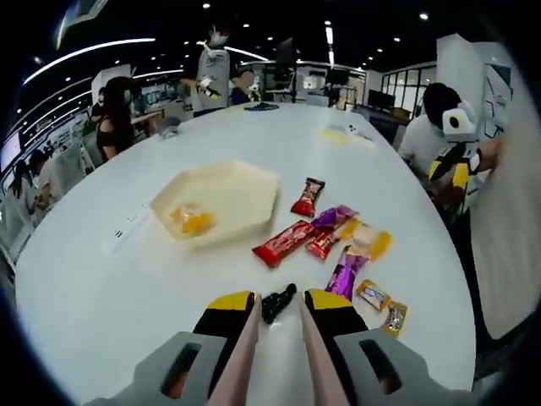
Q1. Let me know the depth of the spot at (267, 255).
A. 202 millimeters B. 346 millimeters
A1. A.

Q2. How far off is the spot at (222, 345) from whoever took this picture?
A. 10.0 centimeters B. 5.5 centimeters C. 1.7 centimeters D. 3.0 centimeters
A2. B.

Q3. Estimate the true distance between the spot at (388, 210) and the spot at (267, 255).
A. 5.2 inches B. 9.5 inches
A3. B.

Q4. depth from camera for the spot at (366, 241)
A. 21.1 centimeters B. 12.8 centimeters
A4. A.

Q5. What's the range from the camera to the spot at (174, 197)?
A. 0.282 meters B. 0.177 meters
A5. A.

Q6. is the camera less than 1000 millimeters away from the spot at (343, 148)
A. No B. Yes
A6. B.

